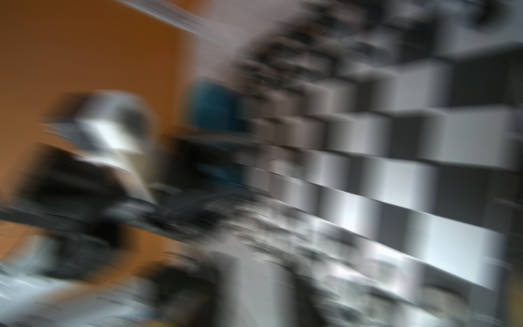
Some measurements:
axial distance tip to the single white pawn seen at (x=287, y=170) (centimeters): 15.1
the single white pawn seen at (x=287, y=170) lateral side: right
